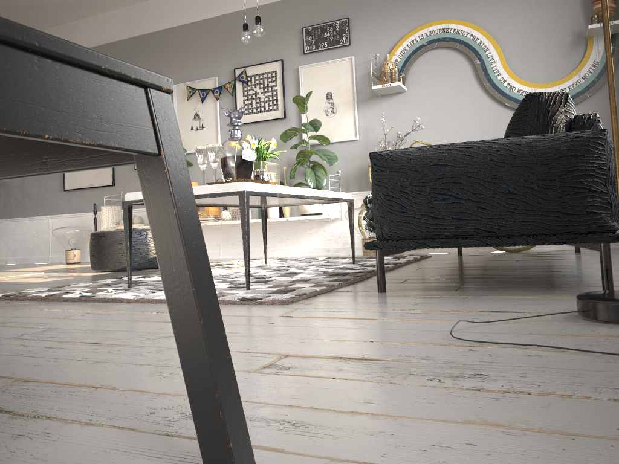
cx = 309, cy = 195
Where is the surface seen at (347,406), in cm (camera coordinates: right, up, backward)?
(6, -33, -84)

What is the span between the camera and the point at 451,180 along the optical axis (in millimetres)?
2020

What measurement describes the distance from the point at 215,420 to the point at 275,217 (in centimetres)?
457

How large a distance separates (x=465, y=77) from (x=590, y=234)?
3089mm

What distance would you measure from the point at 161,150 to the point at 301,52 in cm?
501

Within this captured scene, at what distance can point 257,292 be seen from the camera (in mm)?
2336

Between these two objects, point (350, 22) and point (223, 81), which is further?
point (223, 81)

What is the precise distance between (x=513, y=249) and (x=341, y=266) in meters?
1.67

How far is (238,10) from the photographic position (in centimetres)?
570

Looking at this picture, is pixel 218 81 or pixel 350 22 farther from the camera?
pixel 218 81

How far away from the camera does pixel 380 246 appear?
2.17 metres

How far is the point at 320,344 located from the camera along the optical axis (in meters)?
1.30

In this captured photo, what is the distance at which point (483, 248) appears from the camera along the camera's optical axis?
457 centimetres

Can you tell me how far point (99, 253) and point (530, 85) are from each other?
12.5 feet

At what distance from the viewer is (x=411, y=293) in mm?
2121

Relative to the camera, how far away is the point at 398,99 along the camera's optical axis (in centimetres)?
494

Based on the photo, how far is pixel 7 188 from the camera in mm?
7102

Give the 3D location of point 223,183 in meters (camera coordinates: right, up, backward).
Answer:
(-0.42, 0.06, -2.58)

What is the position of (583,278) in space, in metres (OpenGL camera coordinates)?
(1.20, -0.36, -2.35)

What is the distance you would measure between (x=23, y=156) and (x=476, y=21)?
4.64 meters

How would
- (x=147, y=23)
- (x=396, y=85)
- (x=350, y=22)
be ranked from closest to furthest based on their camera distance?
(x=396, y=85) → (x=350, y=22) → (x=147, y=23)

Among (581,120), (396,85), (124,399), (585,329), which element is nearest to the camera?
(124,399)
